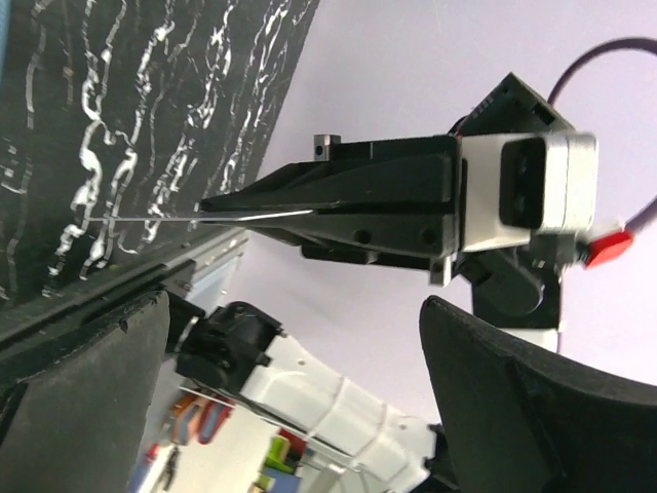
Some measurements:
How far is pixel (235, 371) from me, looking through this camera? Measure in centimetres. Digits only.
43.1
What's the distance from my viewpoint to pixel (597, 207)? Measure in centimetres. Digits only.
61.8
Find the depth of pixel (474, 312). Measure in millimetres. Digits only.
315
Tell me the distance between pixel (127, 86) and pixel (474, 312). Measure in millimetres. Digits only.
288
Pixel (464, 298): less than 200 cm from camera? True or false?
true
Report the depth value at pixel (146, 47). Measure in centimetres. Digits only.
30.1
